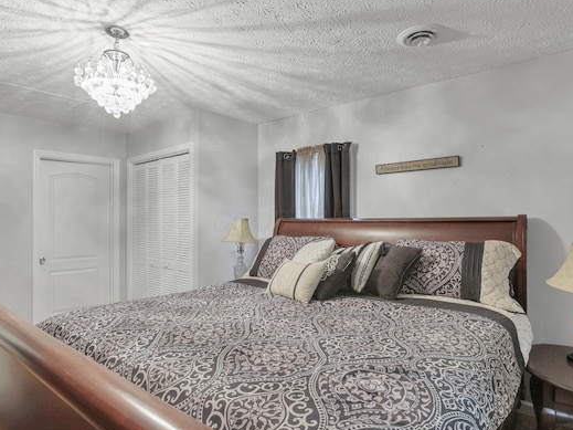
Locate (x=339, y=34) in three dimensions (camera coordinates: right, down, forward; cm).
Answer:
(31, -105, 212)

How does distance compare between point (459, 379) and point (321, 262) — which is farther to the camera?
point (321, 262)

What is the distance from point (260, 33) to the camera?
210 centimetres

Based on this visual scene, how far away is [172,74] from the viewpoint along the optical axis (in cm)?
270

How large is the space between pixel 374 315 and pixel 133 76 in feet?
6.04

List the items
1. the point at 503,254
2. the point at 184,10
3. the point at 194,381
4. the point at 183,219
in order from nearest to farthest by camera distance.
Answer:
1. the point at 194,381
2. the point at 184,10
3. the point at 503,254
4. the point at 183,219

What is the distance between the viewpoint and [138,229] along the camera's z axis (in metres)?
4.32

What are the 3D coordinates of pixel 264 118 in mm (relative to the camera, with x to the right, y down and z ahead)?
(-238, -1023, 3850)

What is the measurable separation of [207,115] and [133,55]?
1.19m

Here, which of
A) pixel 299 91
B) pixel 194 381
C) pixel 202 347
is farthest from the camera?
pixel 299 91

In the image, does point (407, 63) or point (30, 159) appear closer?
point (407, 63)

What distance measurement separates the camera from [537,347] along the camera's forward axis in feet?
6.80

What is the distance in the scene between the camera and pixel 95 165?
4230 millimetres

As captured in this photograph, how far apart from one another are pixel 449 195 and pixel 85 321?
2.54m

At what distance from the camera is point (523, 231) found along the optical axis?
2.31m

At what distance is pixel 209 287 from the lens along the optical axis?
2.57 metres

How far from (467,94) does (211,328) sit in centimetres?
247

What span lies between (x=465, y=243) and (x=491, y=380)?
120cm

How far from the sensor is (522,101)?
2492mm

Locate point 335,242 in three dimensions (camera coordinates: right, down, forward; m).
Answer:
(0.40, 0.23, 2.96)

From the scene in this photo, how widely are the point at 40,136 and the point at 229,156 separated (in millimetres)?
2002

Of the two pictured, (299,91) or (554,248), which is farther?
(299,91)

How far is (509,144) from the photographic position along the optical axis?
99.6 inches
